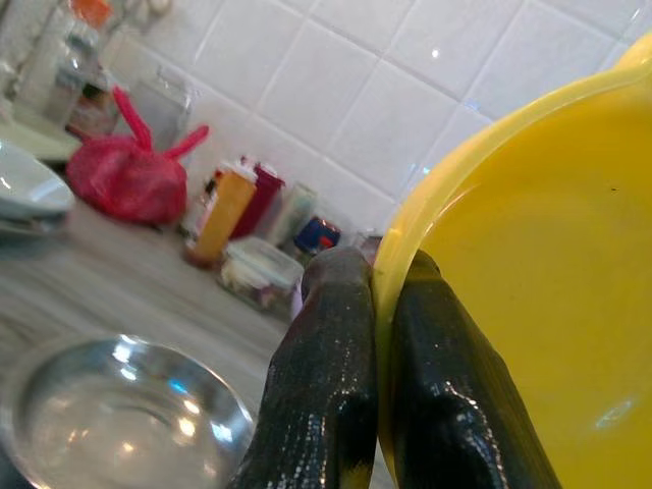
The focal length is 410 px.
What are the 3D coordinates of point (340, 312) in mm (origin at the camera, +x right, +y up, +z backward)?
(2, -12, -65)

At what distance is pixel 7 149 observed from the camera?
456 mm

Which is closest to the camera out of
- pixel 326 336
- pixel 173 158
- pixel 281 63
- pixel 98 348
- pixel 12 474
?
pixel 326 336

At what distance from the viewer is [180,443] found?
0.950 ft

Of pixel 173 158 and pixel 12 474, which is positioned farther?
pixel 173 158

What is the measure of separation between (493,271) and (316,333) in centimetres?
7.8

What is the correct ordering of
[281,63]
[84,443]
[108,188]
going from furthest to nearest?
[281,63] → [108,188] → [84,443]

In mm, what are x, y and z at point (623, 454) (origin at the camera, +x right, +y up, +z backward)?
(93, -69, -131)

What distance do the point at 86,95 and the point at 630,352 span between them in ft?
2.99

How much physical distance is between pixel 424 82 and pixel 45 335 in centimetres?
75.2

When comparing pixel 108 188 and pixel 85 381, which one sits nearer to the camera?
pixel 85 381

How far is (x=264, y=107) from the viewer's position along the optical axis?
2.899 feet

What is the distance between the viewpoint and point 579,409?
0.13 metres

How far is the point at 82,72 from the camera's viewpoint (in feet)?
2.31

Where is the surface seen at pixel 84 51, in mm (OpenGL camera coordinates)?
(-412, 314, -690)

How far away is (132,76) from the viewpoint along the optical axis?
927 mm

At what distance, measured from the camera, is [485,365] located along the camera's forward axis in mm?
61

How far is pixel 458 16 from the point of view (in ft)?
2.60

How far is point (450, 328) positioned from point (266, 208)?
2.645 ft

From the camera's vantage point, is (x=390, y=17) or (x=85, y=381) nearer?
(x=85, y=381)

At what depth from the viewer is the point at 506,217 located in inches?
4.74

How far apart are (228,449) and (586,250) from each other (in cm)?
26.8

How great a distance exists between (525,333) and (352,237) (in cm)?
69.8
